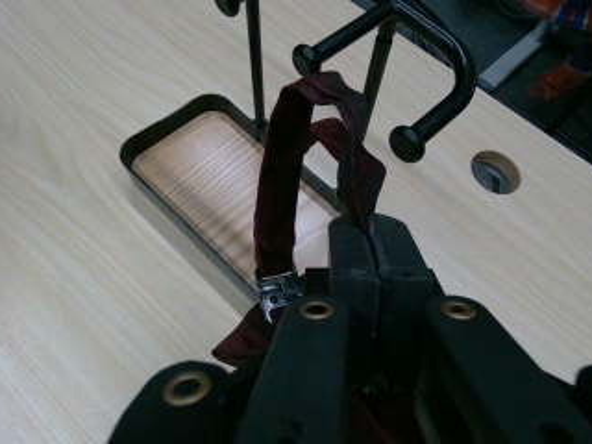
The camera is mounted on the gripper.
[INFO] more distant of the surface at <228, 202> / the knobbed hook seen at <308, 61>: the surface at <228, 202>
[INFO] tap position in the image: not found
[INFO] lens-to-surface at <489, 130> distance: 39.0 cm
